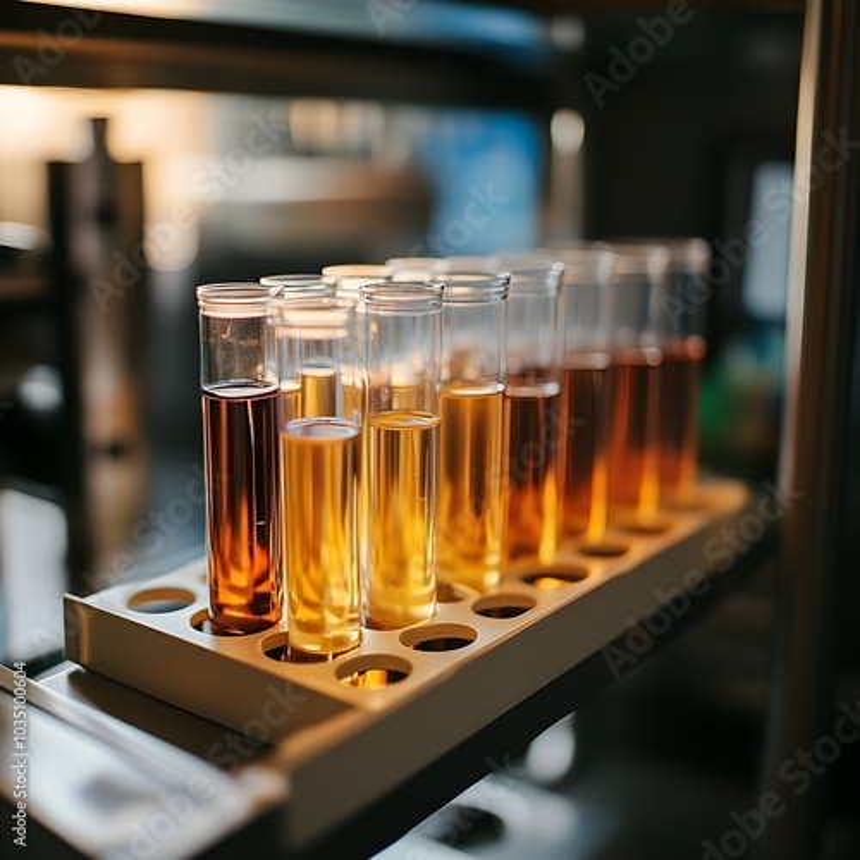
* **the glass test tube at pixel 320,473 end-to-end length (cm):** 11.5
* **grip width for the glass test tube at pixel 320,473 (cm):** 2.4
